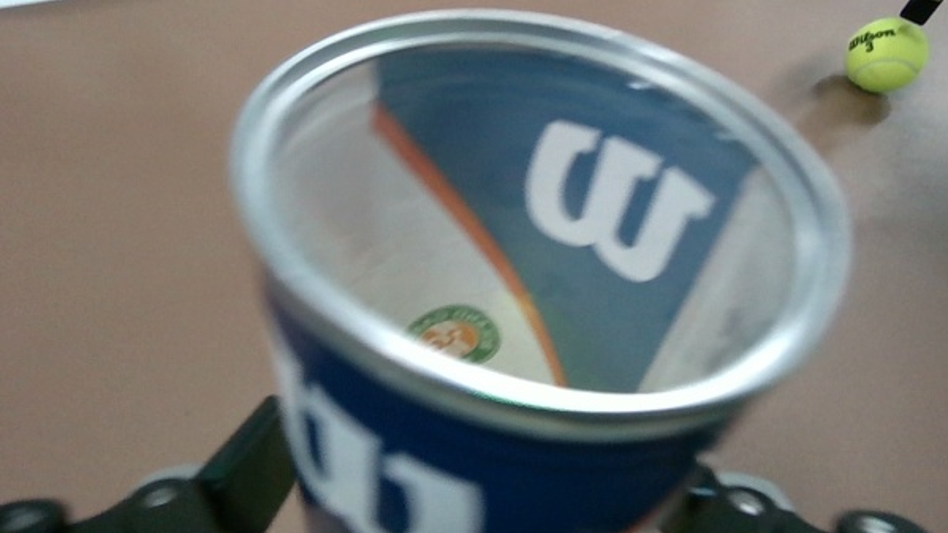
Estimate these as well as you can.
How far do I need to slide sideways to line up with the can at (546, 247)?
Answer:
The left-right offset of the can at (546, 247) with respect to the end effector is 20 millimeters right.
wrist camera vertical offset from the gripper axis to the can at (546, 247)
Answer:
The TCP, moving up or down in the tool frame to center on the can at (546, 247), needs to go 52 millimeters up.
